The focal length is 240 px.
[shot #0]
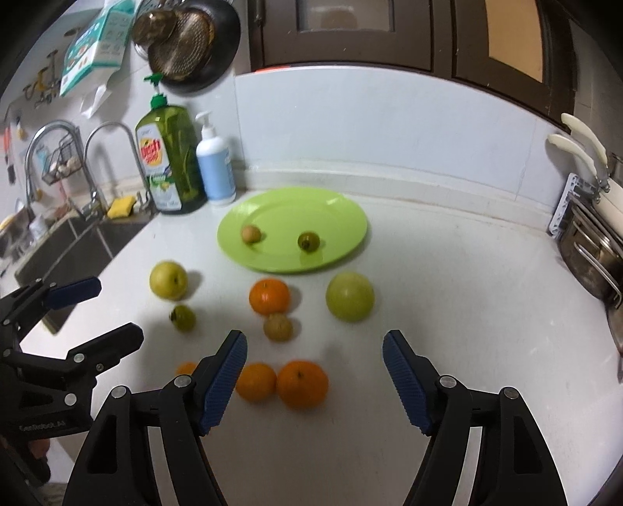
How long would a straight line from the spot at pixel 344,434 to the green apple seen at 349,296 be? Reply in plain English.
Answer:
roughly 12.2cm
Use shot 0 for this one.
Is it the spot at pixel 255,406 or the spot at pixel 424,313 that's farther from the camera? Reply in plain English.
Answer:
It would be the spot at pixel 424,313.
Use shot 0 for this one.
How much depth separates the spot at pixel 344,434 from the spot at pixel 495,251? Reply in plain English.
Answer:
I'd say 16.0cm.
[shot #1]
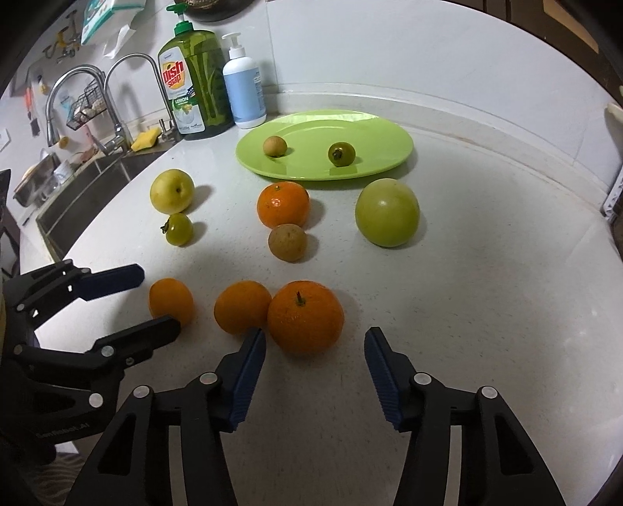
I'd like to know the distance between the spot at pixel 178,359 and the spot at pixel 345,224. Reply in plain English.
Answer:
roughly 16.3cm
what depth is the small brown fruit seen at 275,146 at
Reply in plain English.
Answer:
I'd say 25.0cm.
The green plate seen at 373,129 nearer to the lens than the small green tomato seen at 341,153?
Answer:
no
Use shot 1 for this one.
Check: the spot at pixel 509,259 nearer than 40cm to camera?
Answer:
yes
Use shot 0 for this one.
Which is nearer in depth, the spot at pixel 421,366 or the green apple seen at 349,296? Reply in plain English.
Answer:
The spot at pixel 421,366, it seems.
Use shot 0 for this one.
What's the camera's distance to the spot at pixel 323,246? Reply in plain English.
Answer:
About 31.6cm from the camera.
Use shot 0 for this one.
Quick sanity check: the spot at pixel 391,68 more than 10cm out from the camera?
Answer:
yes
